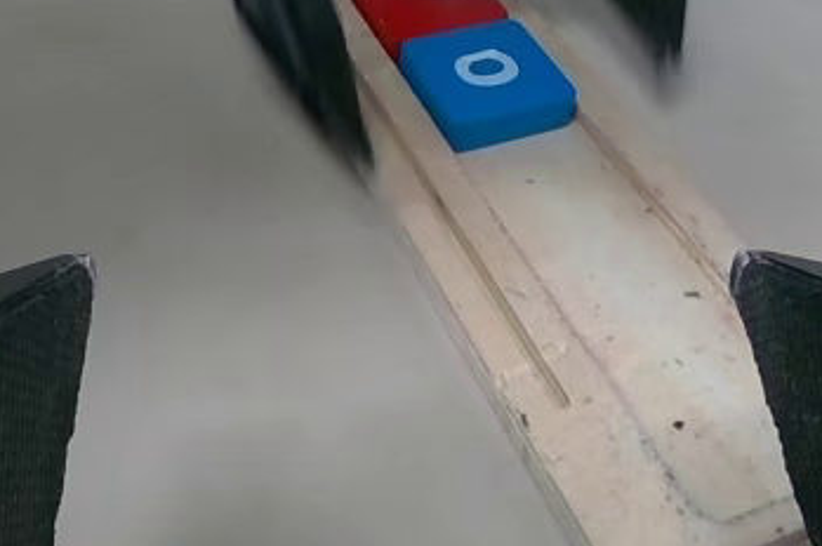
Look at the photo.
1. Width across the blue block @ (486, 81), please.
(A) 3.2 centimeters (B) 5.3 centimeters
A
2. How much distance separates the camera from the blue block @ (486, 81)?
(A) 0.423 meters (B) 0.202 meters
B
